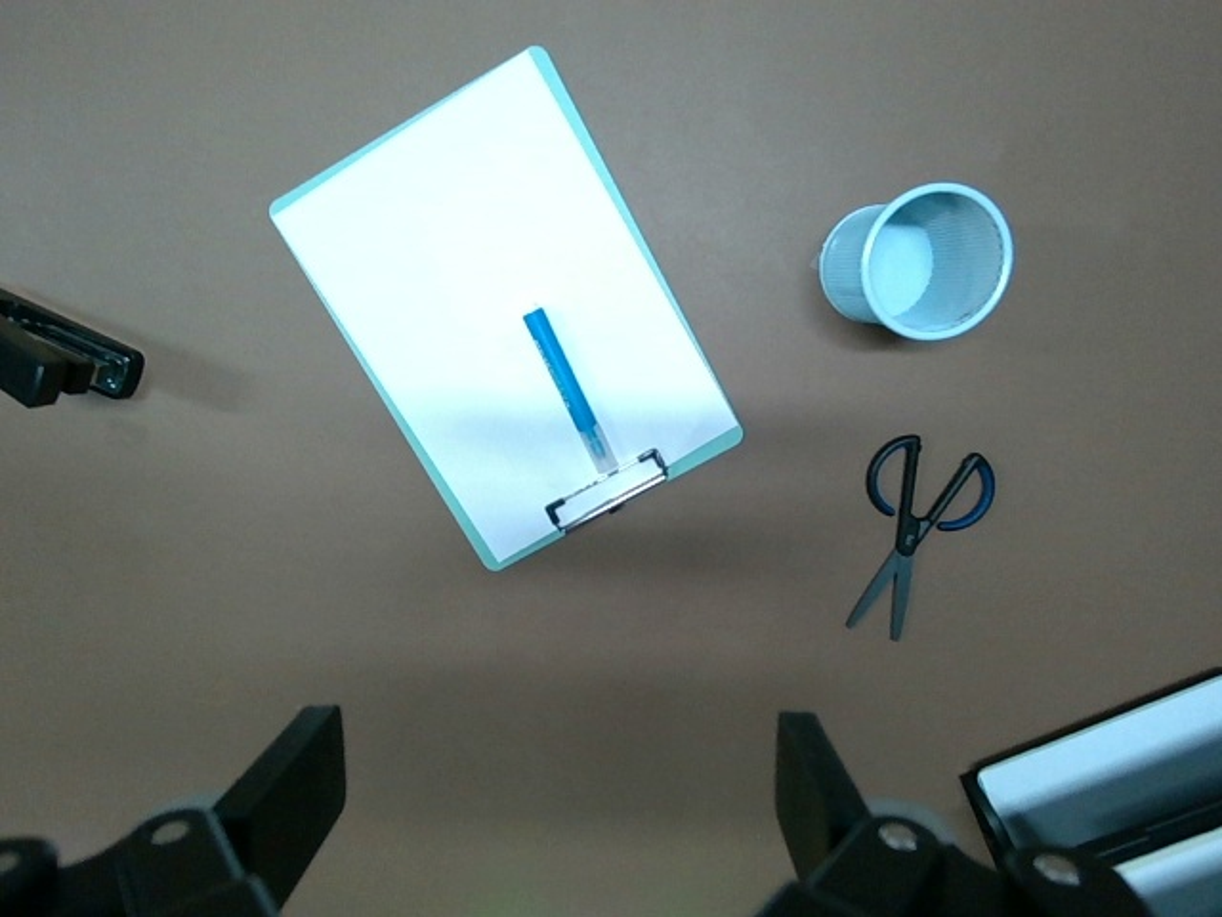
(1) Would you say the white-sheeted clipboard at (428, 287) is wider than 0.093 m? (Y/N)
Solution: Y
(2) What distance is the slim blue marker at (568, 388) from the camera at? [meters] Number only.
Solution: 0.531
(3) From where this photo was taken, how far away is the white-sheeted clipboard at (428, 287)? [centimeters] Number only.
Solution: 52.7
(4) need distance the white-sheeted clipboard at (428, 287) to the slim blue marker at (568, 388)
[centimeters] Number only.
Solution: 12.3
